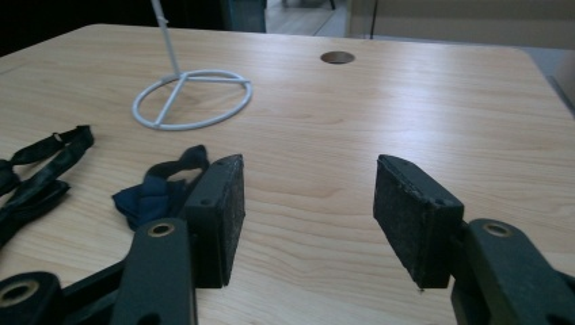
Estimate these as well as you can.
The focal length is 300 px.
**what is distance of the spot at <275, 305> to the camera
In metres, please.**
0.16 m

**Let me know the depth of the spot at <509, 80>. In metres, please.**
0.34 m

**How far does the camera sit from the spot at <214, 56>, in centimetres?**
45 cm

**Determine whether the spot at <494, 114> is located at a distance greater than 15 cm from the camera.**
yes

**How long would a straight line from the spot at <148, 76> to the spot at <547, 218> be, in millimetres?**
449 mm

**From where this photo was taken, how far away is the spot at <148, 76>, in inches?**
16 in

